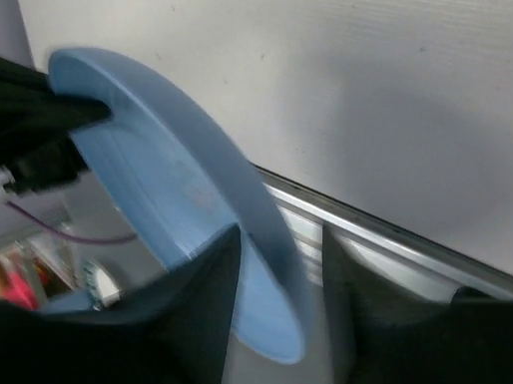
Prompt: How far past the fingertips, in the pointing direction, is the light blue plate at pixel (179, 179)? (Unit: cm) Use a full sentence.
Response: The forward distance from the fingertips along the tool axis to the light blue plate at pixel (179, 179) is 6.5 centimeters.

Prompt: Measure the sideways offset of the light blue plate at pixel (179, 179) from the jaws. (Unit: cm) Use a full sentence.
Response: The off-center distance of the light blue plate at pixel (179, 179) from the gripper centerline is 6.2 centimeters to the left.

